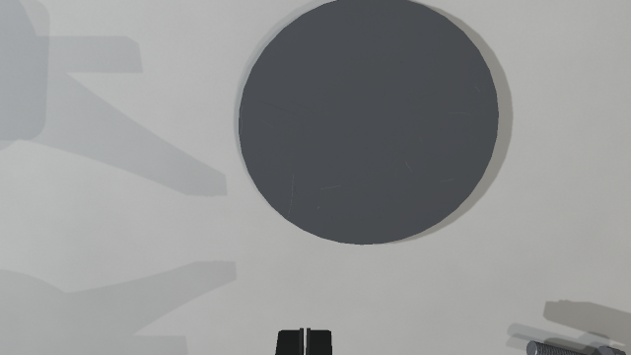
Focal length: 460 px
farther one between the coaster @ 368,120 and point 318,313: Point 318,313.
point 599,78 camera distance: 0.164 meters.
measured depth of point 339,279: 0.202 meters.
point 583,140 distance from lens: 0.173 meters.
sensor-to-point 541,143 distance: 0.174 meters.
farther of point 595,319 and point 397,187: Point 595,319.
